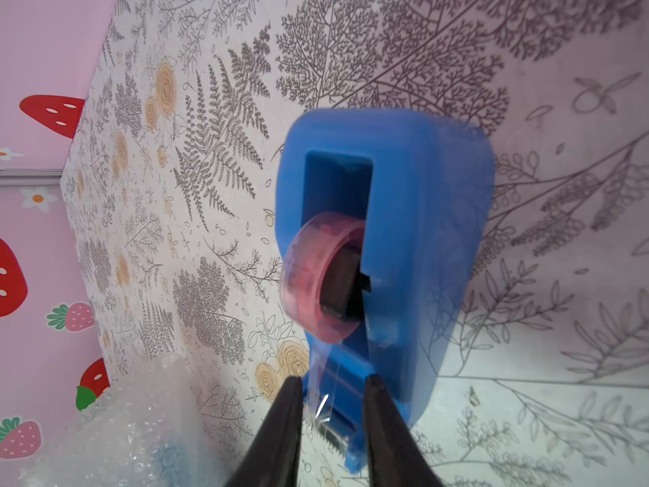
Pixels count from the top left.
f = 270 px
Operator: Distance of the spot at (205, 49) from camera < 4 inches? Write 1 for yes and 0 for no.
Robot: 0
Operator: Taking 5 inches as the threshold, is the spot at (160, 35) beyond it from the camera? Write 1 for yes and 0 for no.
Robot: 1
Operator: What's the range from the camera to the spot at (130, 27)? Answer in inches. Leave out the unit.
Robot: 10.3
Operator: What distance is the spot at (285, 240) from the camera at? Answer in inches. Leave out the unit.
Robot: 3.6
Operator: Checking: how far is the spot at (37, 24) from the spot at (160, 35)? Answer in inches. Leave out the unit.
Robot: 9.1
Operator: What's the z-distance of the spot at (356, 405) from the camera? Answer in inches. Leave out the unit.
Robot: 4.1
